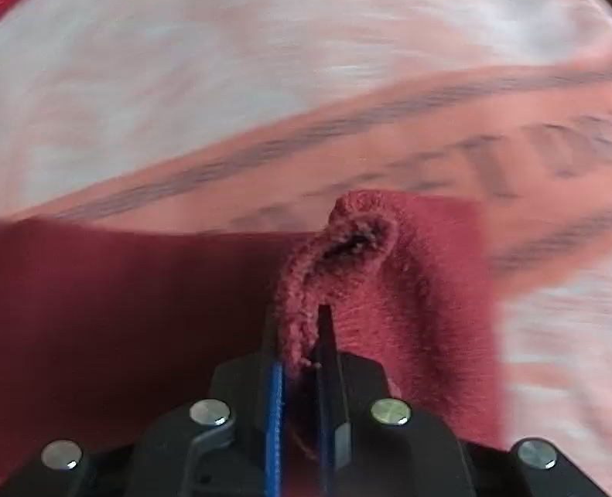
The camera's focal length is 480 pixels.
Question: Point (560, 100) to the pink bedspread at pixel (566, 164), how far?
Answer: 48 millimeters

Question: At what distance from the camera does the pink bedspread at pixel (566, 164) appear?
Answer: 234 millimeters

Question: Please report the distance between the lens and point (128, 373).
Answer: 206 millimeters

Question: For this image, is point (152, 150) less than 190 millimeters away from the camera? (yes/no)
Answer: No

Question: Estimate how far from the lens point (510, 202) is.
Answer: 229 millimeters

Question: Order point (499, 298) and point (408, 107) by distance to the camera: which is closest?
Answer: Point (499, 298)

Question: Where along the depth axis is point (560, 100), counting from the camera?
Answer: 252 millimeters

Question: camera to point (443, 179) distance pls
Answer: 238 millimeters

